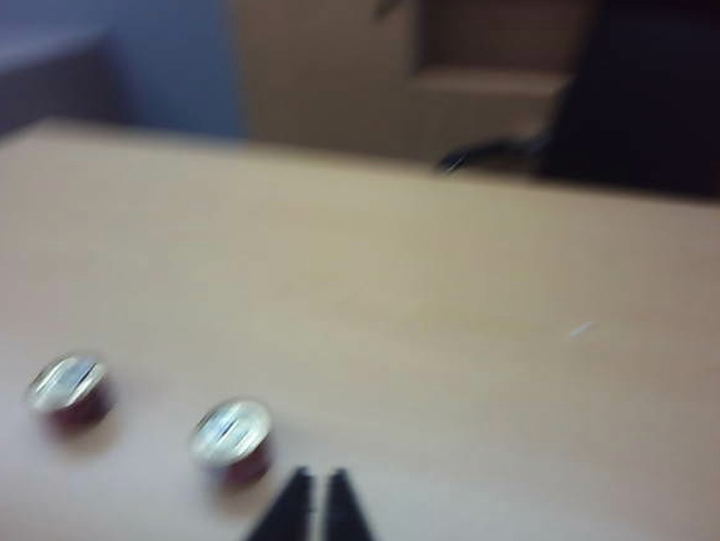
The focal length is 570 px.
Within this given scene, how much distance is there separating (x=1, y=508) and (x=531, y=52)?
5.320 ft

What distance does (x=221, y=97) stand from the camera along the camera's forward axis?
2.290 meters

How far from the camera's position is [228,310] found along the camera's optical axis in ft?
2.023

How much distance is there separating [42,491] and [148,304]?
0.232 m

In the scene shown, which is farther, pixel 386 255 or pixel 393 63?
pixel 393 63

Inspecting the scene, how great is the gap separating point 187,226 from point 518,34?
123.7cm

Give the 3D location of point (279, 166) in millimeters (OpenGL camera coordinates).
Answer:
(-133, 171, -942)

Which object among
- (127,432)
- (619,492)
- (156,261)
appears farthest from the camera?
(156,261)

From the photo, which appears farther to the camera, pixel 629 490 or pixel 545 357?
pixel 545 357

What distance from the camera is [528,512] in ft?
1.360

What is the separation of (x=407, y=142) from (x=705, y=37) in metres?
0.811

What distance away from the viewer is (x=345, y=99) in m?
1.675

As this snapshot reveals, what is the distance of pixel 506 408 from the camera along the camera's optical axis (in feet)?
1.634

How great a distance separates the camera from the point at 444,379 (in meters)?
0.529

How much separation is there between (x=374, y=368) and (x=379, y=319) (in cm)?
7.6

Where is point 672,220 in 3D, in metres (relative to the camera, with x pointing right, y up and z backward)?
(0.439, 0.070, -0.793)

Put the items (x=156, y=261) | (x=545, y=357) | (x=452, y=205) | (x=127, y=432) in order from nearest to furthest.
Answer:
(x=127, y=432)
(x=545, y=357)
(x=156, y=261)
(x=452, y=205)

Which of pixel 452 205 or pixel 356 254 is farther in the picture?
pixel 452 205

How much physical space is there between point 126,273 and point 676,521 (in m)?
0.597

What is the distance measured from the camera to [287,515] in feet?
0.290

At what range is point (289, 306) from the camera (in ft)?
2.045

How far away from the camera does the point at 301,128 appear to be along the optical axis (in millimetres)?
1767

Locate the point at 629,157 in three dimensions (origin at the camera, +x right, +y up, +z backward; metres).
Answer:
(0.579, 0.243, -1.216)
